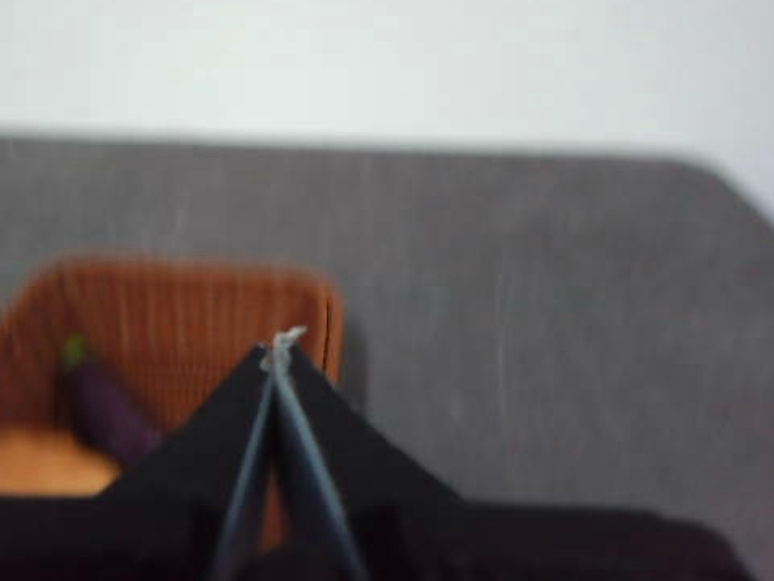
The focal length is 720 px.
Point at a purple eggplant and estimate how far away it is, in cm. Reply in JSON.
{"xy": [107, 422], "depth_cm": 35.9}
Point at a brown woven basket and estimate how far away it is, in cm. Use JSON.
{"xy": [171, 325], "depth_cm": 46.1}
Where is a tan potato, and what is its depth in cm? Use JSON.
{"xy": [15, 459], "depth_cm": 31.4}
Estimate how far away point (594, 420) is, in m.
0.440
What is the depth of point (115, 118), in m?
0.780
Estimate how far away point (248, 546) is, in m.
0.098
